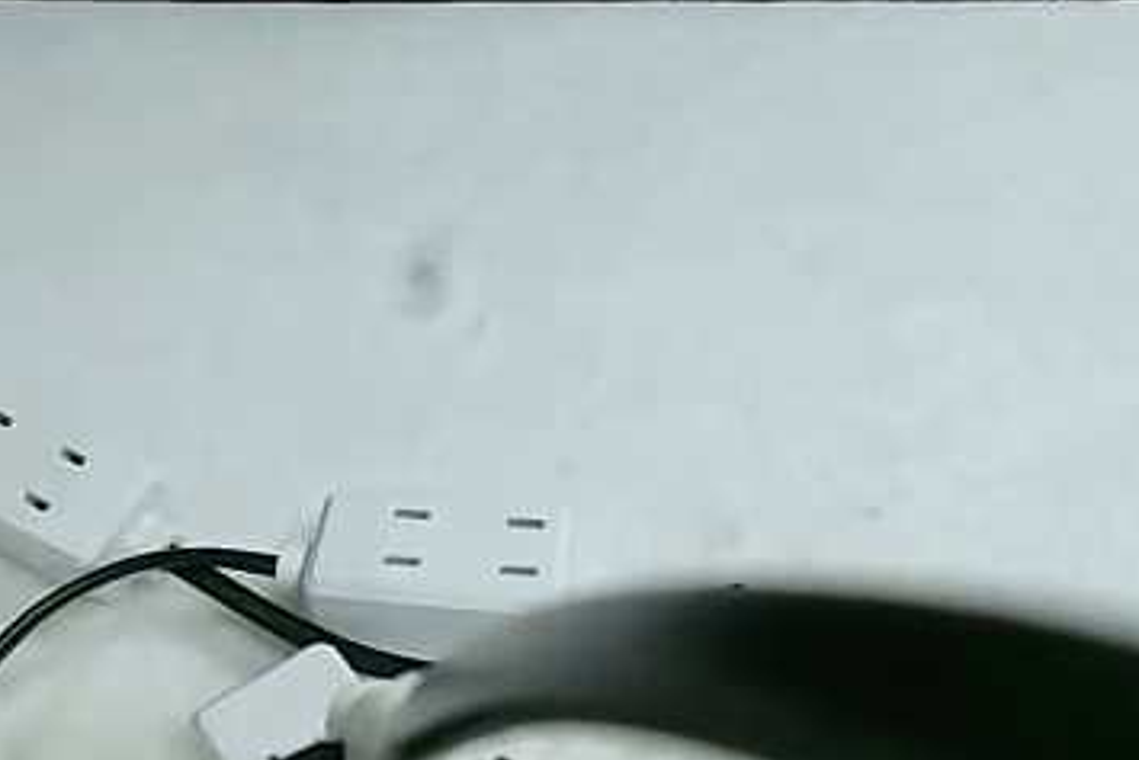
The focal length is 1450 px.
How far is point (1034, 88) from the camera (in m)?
0.374
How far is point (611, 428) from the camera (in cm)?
31.1
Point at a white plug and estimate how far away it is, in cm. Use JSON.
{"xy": [412, 575], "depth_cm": 27.1}
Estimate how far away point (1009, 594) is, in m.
0.268
